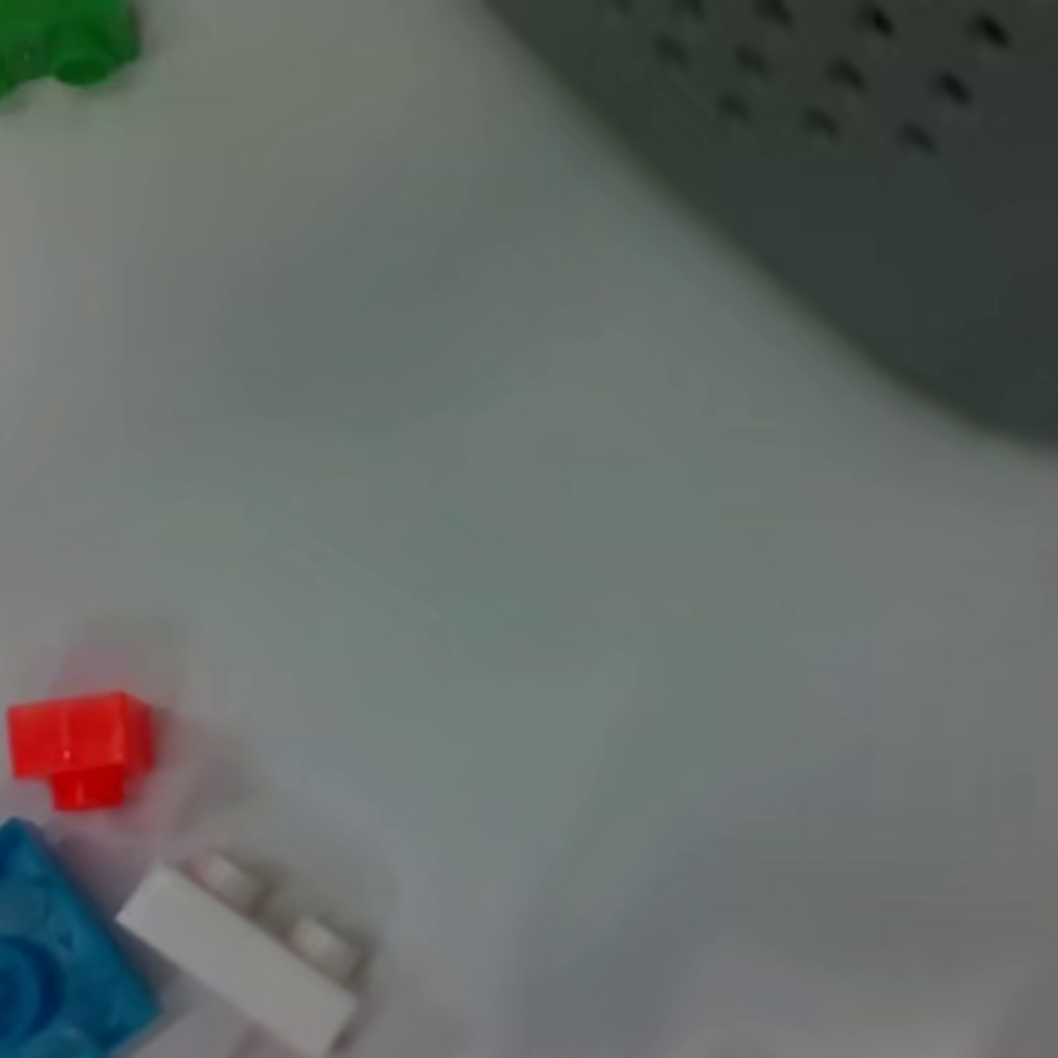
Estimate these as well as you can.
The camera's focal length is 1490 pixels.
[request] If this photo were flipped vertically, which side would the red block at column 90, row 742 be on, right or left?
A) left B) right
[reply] A)
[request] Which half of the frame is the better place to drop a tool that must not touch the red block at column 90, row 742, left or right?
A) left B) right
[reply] B)
